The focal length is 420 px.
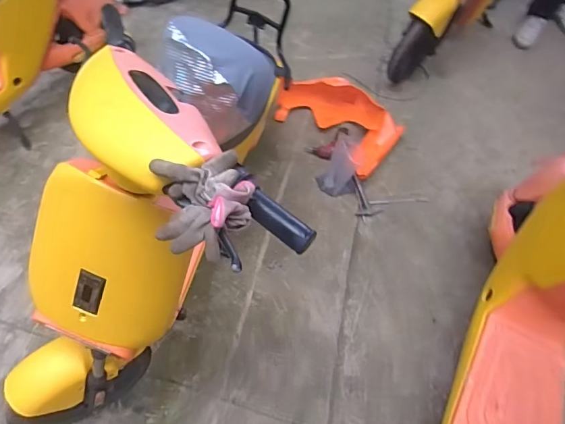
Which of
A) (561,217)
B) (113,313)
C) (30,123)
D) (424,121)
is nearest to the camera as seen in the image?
(113,313)

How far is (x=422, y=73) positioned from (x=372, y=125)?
1.399ft

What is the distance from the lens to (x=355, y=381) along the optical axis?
1.340m

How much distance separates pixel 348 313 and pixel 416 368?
0.860 ft

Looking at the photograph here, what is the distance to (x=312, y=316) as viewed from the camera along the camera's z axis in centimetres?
143.5

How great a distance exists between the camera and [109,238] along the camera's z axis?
0.691 meters

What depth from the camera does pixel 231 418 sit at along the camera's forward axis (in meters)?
1.256

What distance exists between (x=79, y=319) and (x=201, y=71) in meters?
0.529

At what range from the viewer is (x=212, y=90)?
82.2 cm

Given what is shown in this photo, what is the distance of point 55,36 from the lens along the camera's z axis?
1611 millimetres

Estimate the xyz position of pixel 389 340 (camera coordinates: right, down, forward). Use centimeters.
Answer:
(35.2, 42.7, 143.3)

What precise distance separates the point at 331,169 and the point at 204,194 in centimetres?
118.6

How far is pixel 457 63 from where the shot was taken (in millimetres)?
1905

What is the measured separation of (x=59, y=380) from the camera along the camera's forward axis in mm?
928

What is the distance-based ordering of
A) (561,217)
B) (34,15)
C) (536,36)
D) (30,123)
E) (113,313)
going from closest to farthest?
(113,313) → (561,217) → (34,15) → (30,123) → (536,36)

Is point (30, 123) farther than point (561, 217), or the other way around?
point (30, 123)

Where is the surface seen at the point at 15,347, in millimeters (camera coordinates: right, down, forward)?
(-872, 442, 1318)

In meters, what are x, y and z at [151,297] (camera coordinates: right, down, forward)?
(-0.242, 0.158, 0.764)

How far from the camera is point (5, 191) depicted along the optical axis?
1.621 m

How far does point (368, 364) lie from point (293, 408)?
0.279 metres

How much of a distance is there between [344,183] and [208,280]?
2.110 ft

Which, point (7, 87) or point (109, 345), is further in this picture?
point (7, 87)

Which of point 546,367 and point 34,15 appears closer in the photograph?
point 546,367
